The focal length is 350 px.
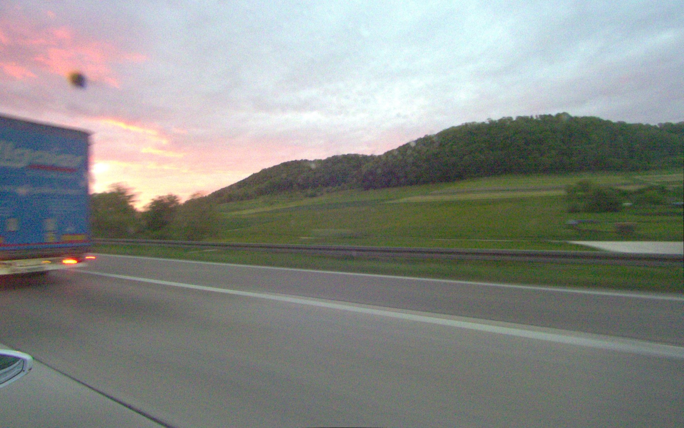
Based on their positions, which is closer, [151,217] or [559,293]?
[559,293]

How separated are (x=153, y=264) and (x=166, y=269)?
1946mm

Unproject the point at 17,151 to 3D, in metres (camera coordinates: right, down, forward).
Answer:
(-7.03, -1.43, 7.57)

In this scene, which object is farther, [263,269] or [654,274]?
[263,269]

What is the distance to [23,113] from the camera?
7.73m

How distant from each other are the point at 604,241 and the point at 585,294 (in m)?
66.9

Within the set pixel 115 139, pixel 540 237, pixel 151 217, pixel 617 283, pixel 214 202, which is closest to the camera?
pixel 617 283

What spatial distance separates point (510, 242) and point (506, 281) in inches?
2391

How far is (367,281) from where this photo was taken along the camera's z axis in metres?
8.98

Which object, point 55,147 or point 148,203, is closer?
point 55,147

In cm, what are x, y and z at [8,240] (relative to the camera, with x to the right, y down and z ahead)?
(-710, 42, 744)

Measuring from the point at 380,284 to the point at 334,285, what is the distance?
1.12 m

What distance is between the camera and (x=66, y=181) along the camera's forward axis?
27.3ft

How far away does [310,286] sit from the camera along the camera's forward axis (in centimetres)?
817

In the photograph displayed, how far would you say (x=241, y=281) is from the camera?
8.90m

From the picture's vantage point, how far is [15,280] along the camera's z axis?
950cm

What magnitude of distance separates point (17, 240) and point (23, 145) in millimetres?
2011

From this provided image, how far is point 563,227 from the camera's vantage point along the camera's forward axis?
75.3 meters

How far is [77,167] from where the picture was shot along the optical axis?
8548mm

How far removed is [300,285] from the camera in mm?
8317

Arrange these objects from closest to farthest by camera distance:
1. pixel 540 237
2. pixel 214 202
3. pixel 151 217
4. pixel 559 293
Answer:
pixel 559 293 → pixel 214 202 → pixel 540 237 → pixel 151 217

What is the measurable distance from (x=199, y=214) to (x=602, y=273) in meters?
62.6

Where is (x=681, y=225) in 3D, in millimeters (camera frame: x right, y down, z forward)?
(67296, 1021, 69394)
